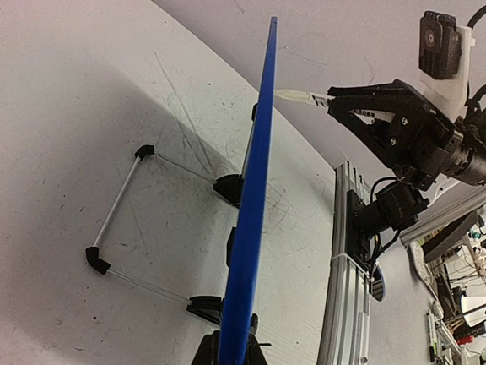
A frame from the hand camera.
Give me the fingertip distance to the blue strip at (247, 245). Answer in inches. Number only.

2.0

